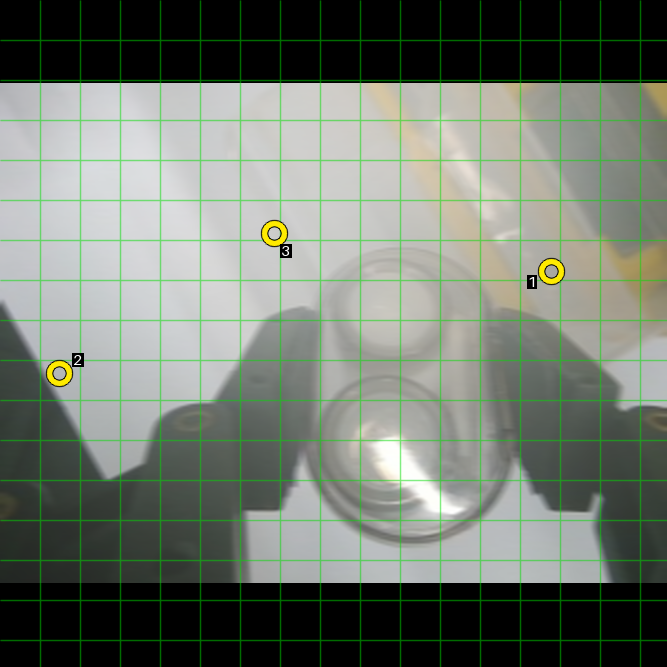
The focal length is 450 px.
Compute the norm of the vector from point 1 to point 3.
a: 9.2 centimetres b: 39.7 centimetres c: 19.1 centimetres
c: 19.1 centimetres
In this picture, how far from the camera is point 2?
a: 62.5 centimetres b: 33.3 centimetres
b: 33.3 centimetres
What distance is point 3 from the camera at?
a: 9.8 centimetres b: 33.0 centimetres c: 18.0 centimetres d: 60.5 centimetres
b: 33.0 centimetres
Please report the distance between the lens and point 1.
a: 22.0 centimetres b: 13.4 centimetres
a: 22.0 centimetres
